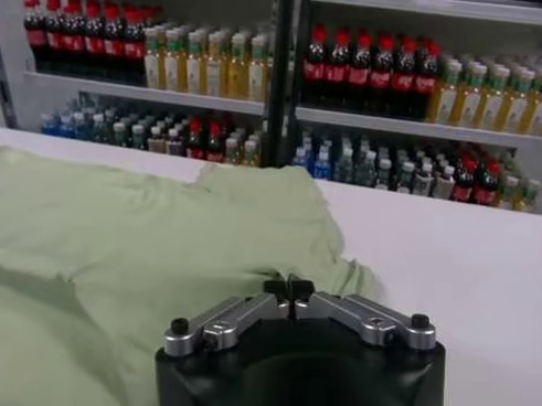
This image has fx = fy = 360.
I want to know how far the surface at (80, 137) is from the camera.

1388 mm

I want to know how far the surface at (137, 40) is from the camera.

1220 mm

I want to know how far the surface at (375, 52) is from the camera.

1161 mm

